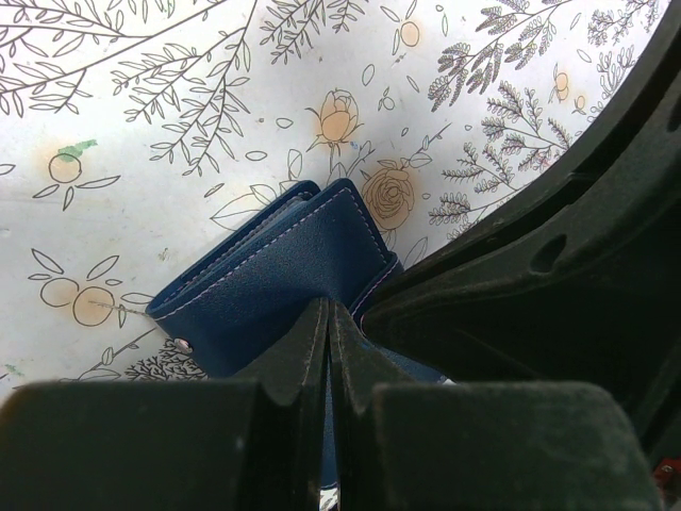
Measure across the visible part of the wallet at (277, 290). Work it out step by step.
Physical span ~ 7.7 cm
Edges: (193, 359), (370, 217)
Span in pixels = sqrt((370 - 193)**2 + (359 - 217)**2) = 227 px
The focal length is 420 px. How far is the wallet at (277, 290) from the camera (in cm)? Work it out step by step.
Depth = focal length * physical span / span in pixels = 420 * 7.7 / 227 = 14.2 cm
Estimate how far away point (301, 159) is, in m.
0.152
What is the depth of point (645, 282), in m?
0.072
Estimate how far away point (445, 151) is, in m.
0.184
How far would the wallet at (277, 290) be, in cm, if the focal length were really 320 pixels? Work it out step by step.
Depth = focal length * physical span / span in pixels = 320 * 7.7 / 227 = 10.9 cm
